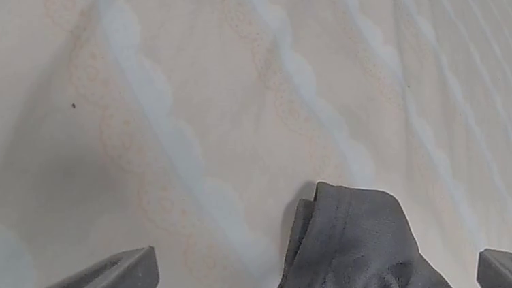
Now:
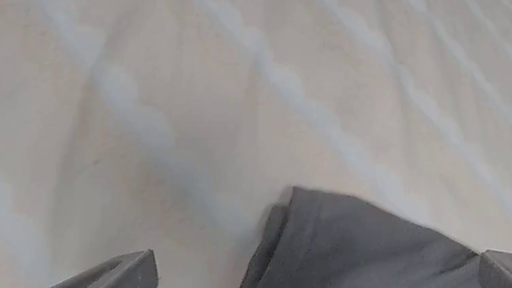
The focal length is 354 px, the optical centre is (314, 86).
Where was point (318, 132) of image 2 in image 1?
[323, 134]
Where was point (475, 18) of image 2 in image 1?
[473, 62]
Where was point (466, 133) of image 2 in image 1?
[455, 169]
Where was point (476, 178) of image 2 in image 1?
[458, 217]
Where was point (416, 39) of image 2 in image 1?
[423, 66]
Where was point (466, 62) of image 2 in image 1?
[462, 101]
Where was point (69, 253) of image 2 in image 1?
[13, 211]
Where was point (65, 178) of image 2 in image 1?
[30, 114]
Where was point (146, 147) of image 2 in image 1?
[137, 103]
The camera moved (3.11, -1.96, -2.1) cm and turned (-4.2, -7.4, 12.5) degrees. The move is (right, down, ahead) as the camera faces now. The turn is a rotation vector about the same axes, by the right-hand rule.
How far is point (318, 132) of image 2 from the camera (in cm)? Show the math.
In image 1: (323, 134)
Lens distortion: small
Without the rotation = (323, 134) rotated by (4.2, 7.4, -12.5) degrees = (376, 100)
Shift in x = 376 - 318 = 58 px
Pixels from centre = 376 - 314 = 62 px
Depth = (focal length * move right - pixels from centre * move ahead) / shift = (354 * 3.11 - 62 * (-2.1)) / 58 = (1100.94 - (-130.2)) / 58 = 1231.14 / 58 = 21.2 cm
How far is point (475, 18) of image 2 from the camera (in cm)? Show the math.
In image 1: (473, 62)
Lens distortion: too large to triangulate
Depth by eye ≈ 34.3 cm
